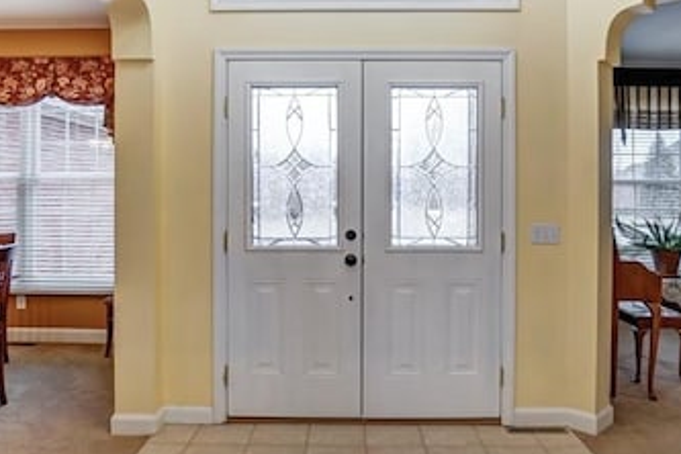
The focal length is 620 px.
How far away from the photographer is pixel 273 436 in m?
3.28

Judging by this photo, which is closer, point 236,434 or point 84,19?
point 236,434

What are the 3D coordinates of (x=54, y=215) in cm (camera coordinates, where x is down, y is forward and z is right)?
(-10, 508, -232)

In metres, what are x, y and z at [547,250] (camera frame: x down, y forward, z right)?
(0.12, 3.32, 1.11)

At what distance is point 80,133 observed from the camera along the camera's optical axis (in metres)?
5.04

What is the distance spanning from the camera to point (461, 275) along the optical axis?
11.0 feet

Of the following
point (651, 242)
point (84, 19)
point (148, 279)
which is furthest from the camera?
point (651, 242)

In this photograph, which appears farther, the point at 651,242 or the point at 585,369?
the point at 651,242

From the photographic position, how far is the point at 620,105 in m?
6.00

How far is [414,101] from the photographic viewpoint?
331 cm

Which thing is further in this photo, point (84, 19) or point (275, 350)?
point (84, 19)

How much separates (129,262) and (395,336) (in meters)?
1.46

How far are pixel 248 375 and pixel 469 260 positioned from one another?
4.42ft

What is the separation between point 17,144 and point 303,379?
327 centimetres

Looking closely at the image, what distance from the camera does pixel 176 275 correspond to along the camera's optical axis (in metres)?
3.38

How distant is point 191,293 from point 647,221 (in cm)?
474

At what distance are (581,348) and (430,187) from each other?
3.83ft

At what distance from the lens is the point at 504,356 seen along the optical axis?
3.37 metres

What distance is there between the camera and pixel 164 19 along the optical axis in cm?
325

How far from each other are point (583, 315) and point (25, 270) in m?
4.27

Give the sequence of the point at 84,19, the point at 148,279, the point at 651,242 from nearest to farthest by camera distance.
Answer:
the point at 148,279
the point at 84,19
the point at 651,242

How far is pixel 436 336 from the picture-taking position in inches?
134

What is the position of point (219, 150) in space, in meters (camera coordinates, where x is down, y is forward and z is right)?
(-0.42, 3.32, -0.65)
